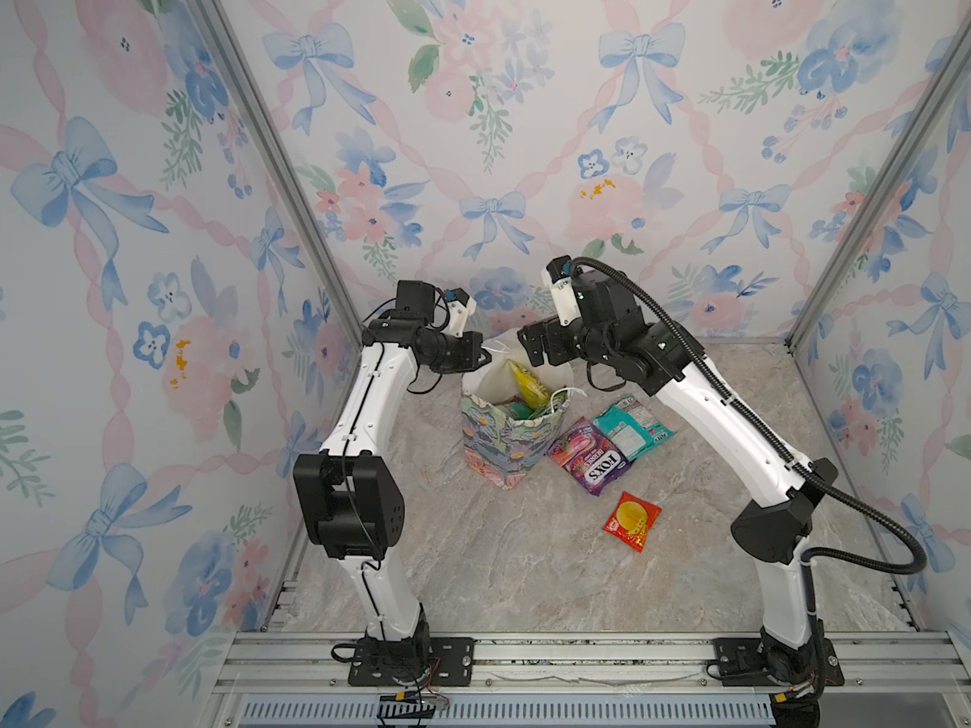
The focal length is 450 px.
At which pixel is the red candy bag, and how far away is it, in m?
(632, 520), 0.900 m
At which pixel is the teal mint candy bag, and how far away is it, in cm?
(633, 434), 101.1 cm
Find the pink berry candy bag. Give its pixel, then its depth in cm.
(584, 452), 98.3 cm
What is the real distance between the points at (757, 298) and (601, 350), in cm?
76.8
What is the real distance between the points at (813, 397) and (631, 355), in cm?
87.4
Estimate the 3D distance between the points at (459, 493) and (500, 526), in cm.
11.4
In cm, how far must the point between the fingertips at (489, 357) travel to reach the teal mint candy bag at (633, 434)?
36.9
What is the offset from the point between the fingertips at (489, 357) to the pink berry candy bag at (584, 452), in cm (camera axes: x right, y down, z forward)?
19.2, 19.8, 10.6
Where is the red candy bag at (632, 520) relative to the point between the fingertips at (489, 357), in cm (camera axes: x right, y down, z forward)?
28.1, 32.2, 2.3
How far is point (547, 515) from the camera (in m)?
0.923
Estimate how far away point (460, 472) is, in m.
0.983
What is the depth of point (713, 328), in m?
1.253
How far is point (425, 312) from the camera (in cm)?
71.0
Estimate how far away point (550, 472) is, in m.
0.982
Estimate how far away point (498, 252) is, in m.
1.064
